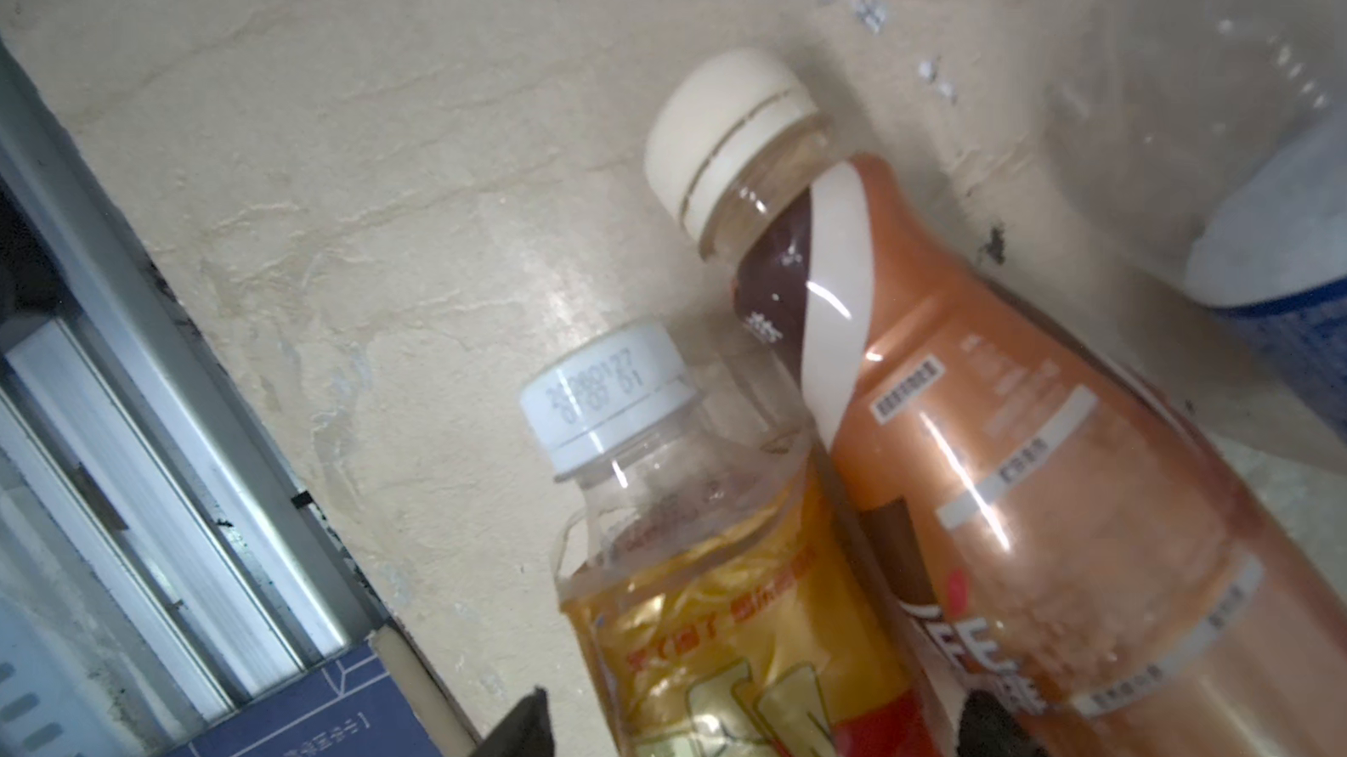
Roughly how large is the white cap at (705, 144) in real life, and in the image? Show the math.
True size ≈ 3.0 cm
Edge pixels: (657, 196), (782, 62)
Apparent size = √((782 − 657)² + (196 − 62)²) = 183 px
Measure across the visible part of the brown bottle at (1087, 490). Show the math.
True size ≈ 4.9 cm
Edge pixels: (926, 631), (1175, 414)
Apparent size = √((1175 − 926)² + (631 − 414)²) = 330 px
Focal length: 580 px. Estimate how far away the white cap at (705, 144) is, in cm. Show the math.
Distance from the camera = focal length × true size / apparent size = 580 × 3.0 / 183 = 9.5 cm
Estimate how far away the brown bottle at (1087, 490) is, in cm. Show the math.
Distance from the camera = focal length × true size / apparent size = 580 × 4.9 / 330 = 8.6 cm
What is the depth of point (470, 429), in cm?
14.4
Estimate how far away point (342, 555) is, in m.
0.16
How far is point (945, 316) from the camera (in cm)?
8.7
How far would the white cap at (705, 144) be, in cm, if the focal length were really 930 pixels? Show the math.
Distance from the camera = focal length × true size / apparent size = 930 × 3.0 / 183 = 15.2 cm
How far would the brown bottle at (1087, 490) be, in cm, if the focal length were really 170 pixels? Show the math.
Distance from the camera = focal length × true size / apparent size = 170 × 4.9 / 330 = 2.5 cm
